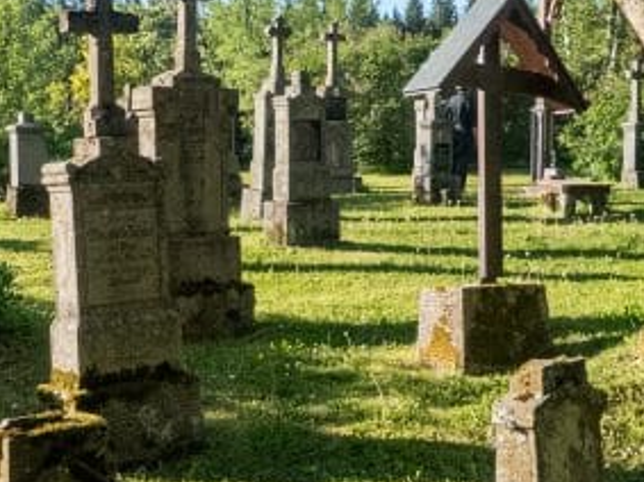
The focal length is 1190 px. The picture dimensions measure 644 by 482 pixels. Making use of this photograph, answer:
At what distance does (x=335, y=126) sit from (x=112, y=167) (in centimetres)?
1631

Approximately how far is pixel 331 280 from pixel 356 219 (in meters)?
6.37

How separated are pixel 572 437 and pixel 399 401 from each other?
8.79 ft

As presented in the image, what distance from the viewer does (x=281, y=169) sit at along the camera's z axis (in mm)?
15687

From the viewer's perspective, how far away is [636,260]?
1400cm

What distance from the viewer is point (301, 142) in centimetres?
1575

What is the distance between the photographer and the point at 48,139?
2396 centimetres

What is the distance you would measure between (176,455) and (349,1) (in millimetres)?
48783

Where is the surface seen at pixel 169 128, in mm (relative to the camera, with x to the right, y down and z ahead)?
(-1370, -1005, 10696)

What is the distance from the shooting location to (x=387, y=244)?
51.2ft

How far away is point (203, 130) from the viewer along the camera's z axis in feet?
35.5

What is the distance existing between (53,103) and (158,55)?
1928cm

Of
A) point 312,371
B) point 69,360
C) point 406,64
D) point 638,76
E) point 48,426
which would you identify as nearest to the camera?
point 48,426

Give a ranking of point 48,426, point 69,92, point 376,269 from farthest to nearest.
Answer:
1. point 69,92
2. point 376,269
3. point 48,426

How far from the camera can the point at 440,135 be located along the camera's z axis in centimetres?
2209

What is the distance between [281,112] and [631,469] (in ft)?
33.2

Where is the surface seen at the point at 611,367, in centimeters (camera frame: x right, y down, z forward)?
(186, 82, 766)

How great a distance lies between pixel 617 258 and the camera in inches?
557

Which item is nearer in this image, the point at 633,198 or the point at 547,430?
the point at 547,430

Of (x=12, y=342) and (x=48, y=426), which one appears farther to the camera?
(x=12, y=342)

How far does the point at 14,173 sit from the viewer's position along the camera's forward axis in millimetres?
19344

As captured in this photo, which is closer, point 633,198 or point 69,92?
point 633,198

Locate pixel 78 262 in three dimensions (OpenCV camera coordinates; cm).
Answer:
(-144, 13, 700)
